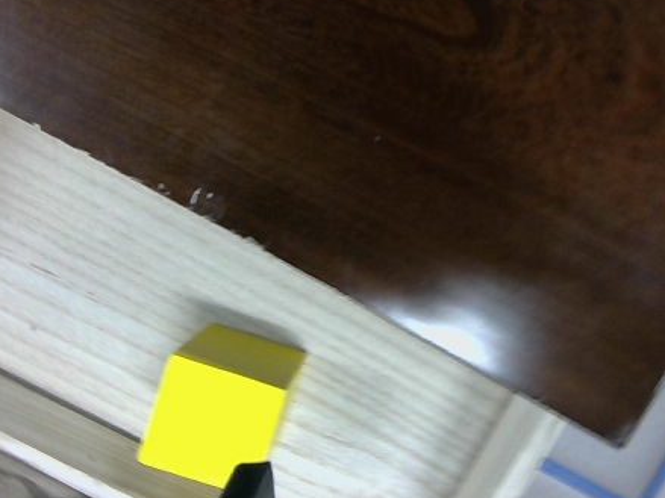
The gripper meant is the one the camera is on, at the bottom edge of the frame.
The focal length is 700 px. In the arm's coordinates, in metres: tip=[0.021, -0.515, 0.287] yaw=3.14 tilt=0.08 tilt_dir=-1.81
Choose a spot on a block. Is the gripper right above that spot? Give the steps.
Block: pixel (227, 382)
Going straight down, the gripper lands at: (461, 376)
Offset right in the image ≈ -0.095 m
Offset up in the image ≈ -0.011 m
Image right, in the arm's axes = (cos(yaw), sin(yaw)) = (cos(3.14), sin(3.14)) = (-1.000, 0.002)
Image up, in the arm's axes = (-sin(yaw), cos(yaw)) = (-0.002, -1.000)
Move = offset right × image right + offset up × image up = -0.095 × (-1.000, 0.002) + (-0.011) × (-0.002, -1.000) = (0.095, 0.011) m
Goal = tip + move = (0.021, -0.515) + (0.095, 0.011) = (0.116, -0.504) m
Distance to move = √(0.095² + 0.011²) = 0.096 m
Lined up (within 0.02 m)? 0.096 ≥ 0.02, so no
